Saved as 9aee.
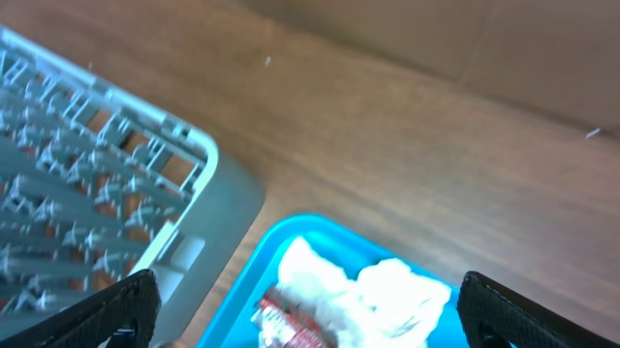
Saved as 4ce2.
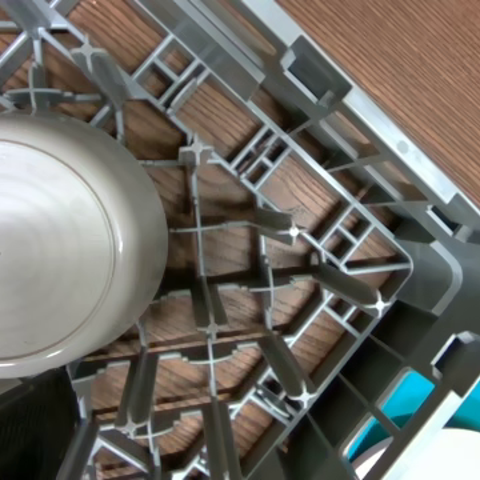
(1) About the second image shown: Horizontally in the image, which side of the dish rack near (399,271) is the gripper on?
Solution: left
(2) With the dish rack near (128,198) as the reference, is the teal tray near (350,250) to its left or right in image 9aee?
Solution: right
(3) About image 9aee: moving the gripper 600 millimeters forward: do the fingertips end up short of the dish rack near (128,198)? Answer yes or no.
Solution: no
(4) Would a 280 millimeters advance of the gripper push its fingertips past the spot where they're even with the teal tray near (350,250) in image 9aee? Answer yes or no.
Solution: yes
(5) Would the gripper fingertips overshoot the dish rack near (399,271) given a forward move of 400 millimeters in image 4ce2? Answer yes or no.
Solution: yes
